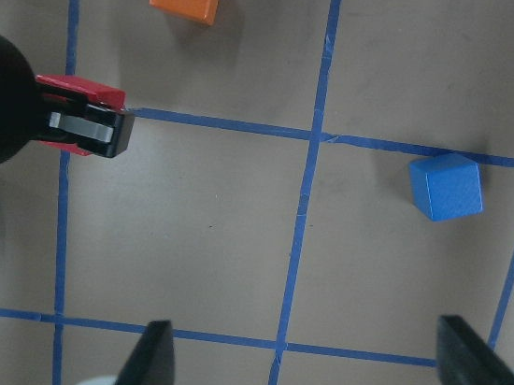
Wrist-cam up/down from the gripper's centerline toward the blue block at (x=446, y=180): Up
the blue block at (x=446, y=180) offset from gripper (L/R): 14.8 cm right
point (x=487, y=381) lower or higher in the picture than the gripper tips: Lower
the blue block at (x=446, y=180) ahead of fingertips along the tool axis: 24.2 cm
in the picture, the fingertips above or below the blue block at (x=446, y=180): Below
